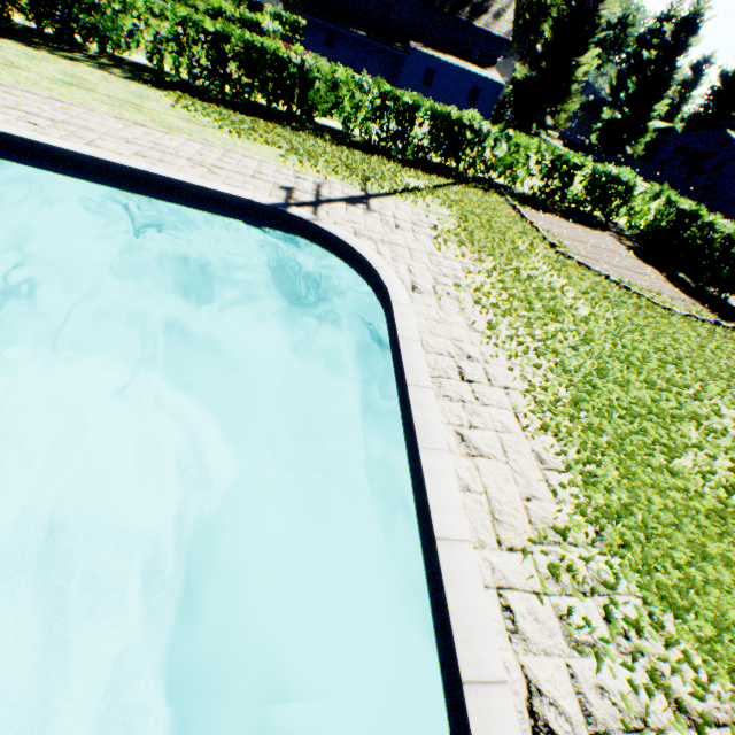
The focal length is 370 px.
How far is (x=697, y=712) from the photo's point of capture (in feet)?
8.06

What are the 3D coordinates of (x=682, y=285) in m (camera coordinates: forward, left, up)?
(11.29, -9.68, 2.52)

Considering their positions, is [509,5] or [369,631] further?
[509,5]

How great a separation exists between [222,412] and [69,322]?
12.2ft

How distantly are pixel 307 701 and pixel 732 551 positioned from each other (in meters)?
4.60

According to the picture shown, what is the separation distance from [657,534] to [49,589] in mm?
6345

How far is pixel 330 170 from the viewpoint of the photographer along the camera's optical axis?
9219 millimetres

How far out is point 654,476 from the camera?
160 inches

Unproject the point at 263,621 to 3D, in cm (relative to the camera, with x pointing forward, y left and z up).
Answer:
(439, 124, -304)

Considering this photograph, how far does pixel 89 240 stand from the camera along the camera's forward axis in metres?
6.84

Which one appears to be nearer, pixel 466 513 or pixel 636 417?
pixel 466 513

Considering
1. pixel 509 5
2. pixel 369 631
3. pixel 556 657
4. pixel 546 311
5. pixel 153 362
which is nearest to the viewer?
pixel 556 657

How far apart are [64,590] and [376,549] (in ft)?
11.4

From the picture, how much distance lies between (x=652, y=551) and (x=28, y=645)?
6067 mm

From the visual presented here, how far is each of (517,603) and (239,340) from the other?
7241mm

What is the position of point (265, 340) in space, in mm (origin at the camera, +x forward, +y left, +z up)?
(8531, 2359, 627)

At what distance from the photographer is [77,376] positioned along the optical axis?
20.7ft

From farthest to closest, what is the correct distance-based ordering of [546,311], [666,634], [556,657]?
[546,311]
[666,634]
[556,657]

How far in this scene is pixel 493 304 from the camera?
6.19m

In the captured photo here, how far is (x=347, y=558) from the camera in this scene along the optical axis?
5.24m

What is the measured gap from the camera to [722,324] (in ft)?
29.8

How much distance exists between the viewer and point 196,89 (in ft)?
37.4

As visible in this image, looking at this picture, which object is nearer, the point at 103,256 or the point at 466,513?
the point at 466,513
